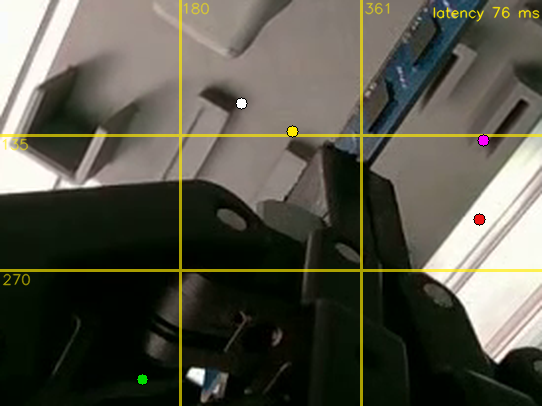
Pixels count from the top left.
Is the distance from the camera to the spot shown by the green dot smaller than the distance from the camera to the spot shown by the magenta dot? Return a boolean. true
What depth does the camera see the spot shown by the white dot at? Around 0.37 m.
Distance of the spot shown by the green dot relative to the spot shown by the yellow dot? Looks like 0.28 m.
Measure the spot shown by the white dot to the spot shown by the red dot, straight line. 0.13 m
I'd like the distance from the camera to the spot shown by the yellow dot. Roughly 0.37 m from the viewpoint.
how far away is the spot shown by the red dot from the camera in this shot About 0.38 m.
